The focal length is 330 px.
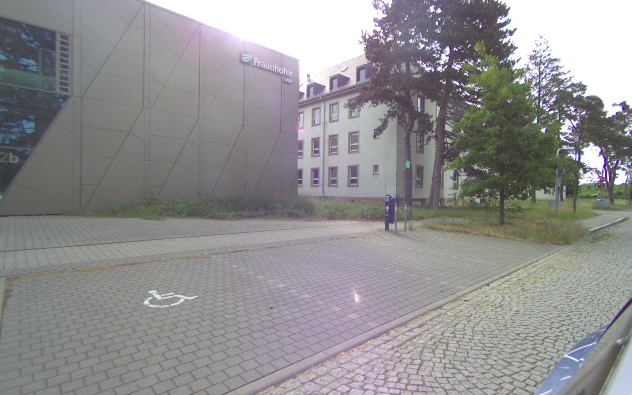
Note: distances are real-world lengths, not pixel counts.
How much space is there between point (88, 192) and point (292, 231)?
9654 millimetres

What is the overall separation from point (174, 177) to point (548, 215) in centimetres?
2001

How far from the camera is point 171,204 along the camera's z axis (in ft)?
49.4

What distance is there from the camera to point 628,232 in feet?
44.7

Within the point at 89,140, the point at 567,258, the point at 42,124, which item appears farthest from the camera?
the point at 89,140

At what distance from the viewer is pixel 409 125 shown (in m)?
25.9

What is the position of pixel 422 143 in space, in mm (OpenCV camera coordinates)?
(11355, -4999, 33421)

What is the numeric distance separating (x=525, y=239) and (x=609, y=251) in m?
2.45

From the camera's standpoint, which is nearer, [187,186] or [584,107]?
[187,186]

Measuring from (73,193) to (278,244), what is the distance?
34.9ft

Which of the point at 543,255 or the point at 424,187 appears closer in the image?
the point at 543,255

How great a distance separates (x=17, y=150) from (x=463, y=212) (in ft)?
74.2

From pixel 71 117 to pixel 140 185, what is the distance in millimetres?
3813

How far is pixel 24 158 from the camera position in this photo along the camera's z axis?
42.4 feet

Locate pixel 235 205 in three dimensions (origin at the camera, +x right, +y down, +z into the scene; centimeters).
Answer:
(-377, 55, 1606)

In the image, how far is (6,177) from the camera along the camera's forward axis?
1257cm

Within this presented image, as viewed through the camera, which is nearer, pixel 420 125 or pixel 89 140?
pixel 89 140

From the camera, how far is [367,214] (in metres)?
17.0

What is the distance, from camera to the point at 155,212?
14.0 meters

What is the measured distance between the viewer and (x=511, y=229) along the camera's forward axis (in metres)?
12.4

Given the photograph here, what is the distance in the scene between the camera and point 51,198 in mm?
13490

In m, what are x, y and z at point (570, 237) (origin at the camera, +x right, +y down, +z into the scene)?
(9.04, 1.48, 11.40)

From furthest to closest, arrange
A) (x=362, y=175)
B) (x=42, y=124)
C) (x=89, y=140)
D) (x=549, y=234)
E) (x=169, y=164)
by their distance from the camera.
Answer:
(x=362, y=175) → (x=169, y=164) → (x=89, y=140) → (x=42, y=124) → (x=549, y=234)
